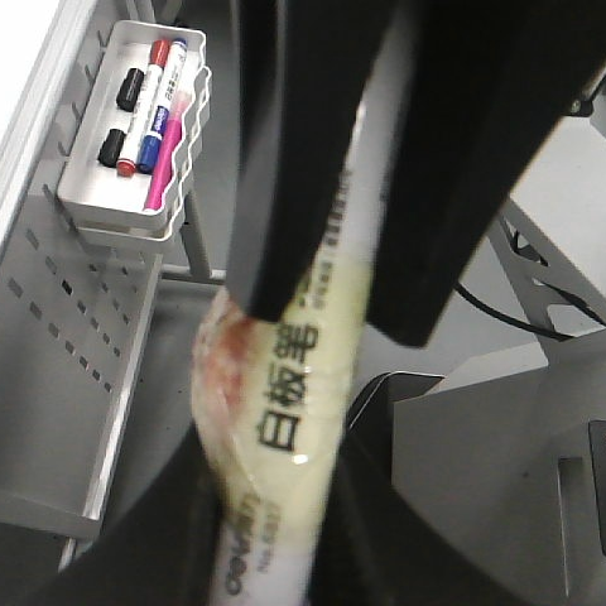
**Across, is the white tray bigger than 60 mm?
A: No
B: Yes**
B

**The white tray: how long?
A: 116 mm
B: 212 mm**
B

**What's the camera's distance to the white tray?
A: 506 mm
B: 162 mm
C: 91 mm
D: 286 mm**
A

